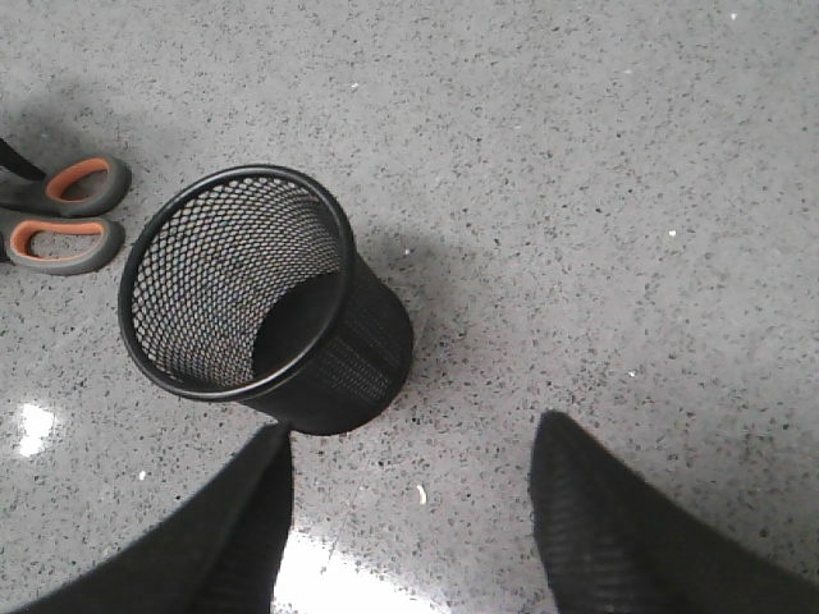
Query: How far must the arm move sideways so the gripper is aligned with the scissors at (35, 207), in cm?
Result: 22.4 centimeters to the left
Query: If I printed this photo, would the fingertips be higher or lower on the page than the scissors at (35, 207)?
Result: lower
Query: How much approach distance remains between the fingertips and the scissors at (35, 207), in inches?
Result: roughly 11.0 inches
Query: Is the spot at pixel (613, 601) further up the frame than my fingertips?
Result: no
